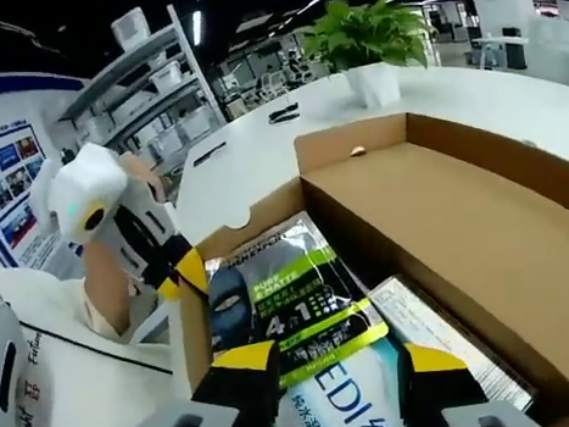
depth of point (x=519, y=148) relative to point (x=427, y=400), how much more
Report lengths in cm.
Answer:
Depth difference is 10.6 centimetres.
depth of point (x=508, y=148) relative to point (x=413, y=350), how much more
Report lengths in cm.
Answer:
Depth difference is 9.0 centimetres.
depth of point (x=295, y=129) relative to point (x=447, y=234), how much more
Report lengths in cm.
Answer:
Depth difference is 62.5 centimetres.
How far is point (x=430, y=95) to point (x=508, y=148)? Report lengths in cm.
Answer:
Best guess: 42.4 centimetres.
